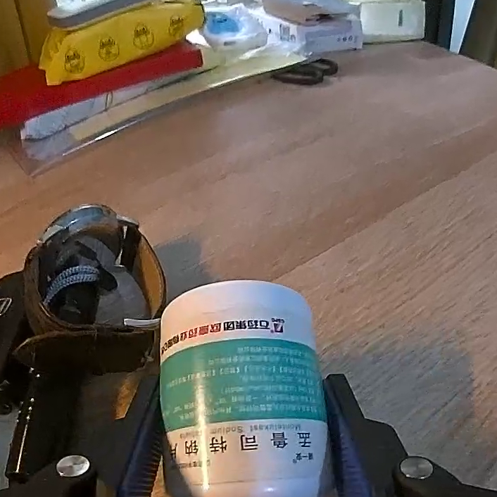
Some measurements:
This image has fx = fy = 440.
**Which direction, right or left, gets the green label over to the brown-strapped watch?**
left

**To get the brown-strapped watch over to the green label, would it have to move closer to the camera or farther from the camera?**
closer

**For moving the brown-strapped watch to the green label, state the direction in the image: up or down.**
down

